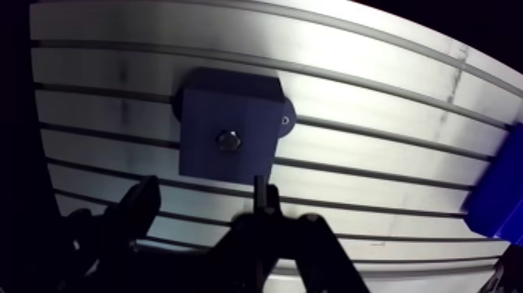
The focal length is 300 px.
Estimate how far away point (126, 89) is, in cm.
27.3
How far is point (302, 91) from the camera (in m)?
0.277
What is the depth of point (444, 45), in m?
0.248
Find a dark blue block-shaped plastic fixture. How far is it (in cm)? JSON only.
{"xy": [493, 205], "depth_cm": 30.3}
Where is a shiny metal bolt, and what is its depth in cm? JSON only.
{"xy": [227, 139], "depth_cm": 22.2}
